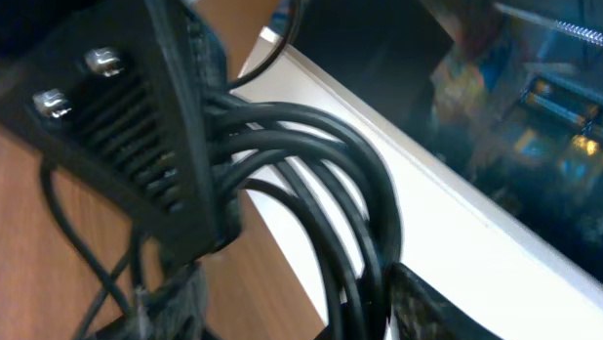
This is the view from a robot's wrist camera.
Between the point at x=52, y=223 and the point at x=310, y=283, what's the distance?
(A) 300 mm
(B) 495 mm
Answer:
(B) 495 mm
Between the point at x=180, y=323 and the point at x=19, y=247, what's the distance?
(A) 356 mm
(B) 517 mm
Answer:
(B) 517 mm
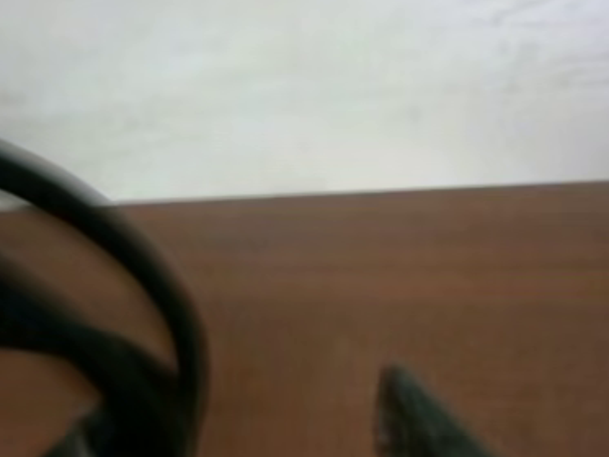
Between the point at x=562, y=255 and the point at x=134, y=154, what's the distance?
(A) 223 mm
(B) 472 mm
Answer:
(B) 472 mm
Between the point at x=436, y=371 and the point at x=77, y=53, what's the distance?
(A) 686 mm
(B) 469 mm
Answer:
(B) 469 mm
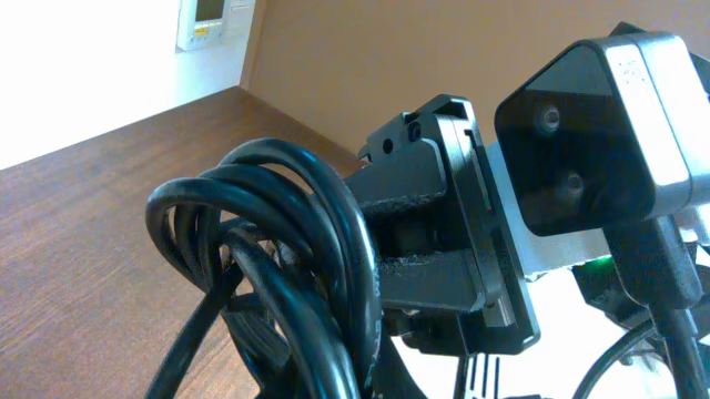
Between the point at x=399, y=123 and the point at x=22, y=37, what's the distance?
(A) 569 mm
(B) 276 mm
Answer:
(A) 569 mm
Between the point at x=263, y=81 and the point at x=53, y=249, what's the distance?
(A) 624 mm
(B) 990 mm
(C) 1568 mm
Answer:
(A) 624 mm
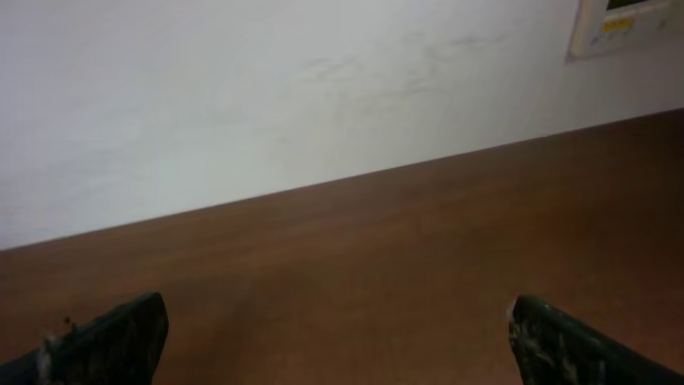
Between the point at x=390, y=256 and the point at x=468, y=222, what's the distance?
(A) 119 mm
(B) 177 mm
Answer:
(A) 119 mm
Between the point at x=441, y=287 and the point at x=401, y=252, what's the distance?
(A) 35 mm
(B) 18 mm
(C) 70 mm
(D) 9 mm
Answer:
(C) 70 mm
